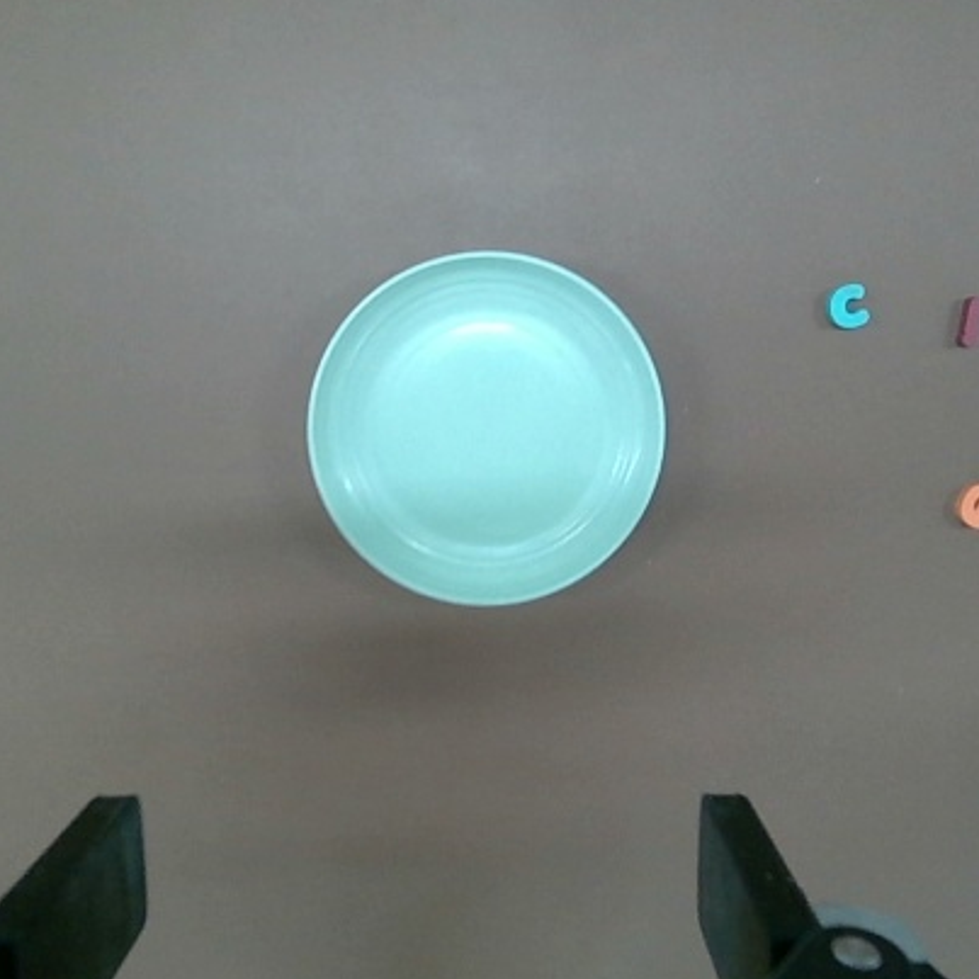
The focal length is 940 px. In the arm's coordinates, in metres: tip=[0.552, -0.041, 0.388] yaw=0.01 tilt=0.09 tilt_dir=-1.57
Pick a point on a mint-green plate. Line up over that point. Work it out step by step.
Mint-green plate: pixel (484, 406)
Spot straight below the gripper: (466, 448)
Gap right in the picture ≈ 0.011 m
Gap up in the picture ≈ 0.024 m
Picture right, in the arm's axes = (cos(yaw), sin(yaw)) = (cos(0.01), sin(0.01)) = (1.000, 0.010)
Picture up, in the arm's axes = (-sin(yaw), cos(yaw)) = (-0.010, 1.000)
Move = gap right × picture right + gap up × picture up = 0.011 × (1.000, 0.010) + 0.024 × (-0.010, 1.000) = (0.011, 0.024) m
New position = tip + move = (0.552, -0.041) + (0.011, 0.024) = (0.563, -0.017) m
Distance to move = √(0.011² + 0.024²) = 0.026 m
Lined up already (within 0.02 m)? 0.026 ≥ 0.02, so no
